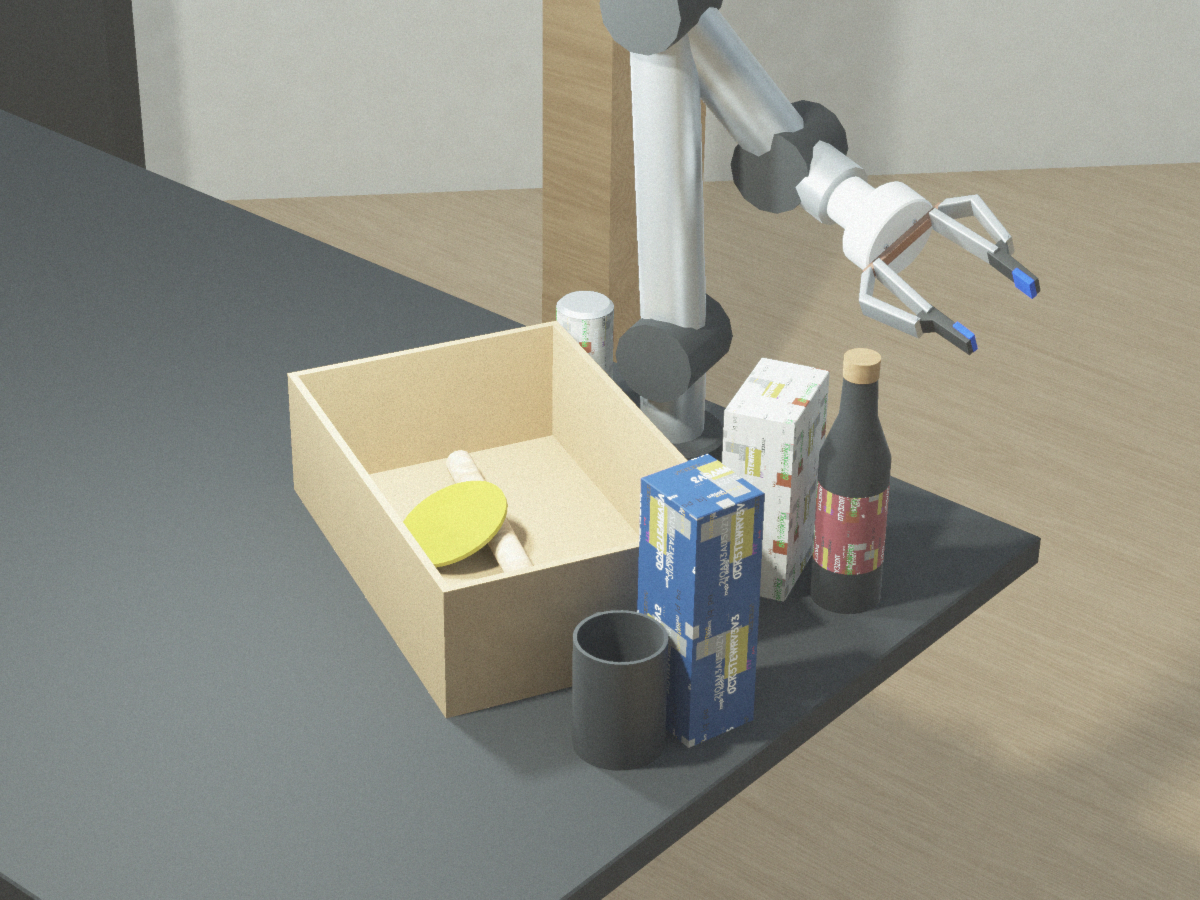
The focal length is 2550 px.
Prompt: What is the Euclidean distance between the bottle seen at (852, 495) and the box seen at (780, 461) in cm? Format: JSON
Response: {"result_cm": 7}

Prompt: Determine the distance from the coaster seen at (457, 520) to the mug seen at (619, 689). In cm, please. Format: JSON
Response: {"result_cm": 35}

Prompt: Tell me which of the coaster seen at (457, 520) and point (985, 183) sits nearer to the lens. Format: JSON
Response: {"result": "coaster seen at (457, 520)"}

Prompt: How far off is point (714, 504) from point (640, 747) in cm? Format: JSON
Response: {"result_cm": 20}

Prompt: distance camera the mug seen at (619, 689)
In cm, please. Format: JSON
Response: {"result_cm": 193}

